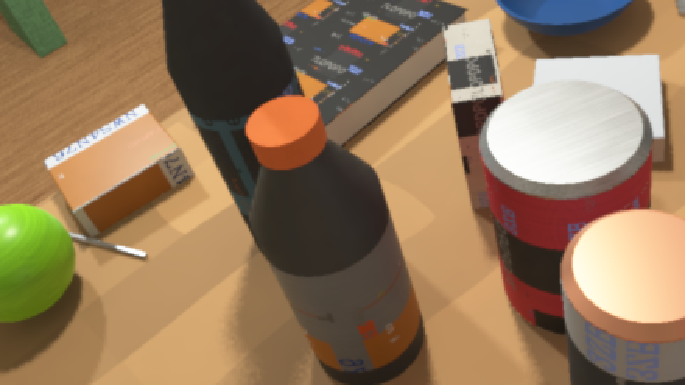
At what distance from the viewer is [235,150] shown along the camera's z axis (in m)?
0.40

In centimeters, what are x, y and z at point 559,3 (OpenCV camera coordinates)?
(16.6, -14.4, 56.6)

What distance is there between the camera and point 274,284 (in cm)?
45.3

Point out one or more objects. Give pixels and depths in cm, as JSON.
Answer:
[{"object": "box", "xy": [472, 95], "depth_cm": 39.4}]

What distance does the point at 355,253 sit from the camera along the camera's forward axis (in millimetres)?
322

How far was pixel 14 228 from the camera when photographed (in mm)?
450

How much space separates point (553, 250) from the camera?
329mm

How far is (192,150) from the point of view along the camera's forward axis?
1.838ft

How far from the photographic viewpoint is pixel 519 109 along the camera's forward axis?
13.38 inches

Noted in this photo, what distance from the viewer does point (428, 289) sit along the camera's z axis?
1.383ft
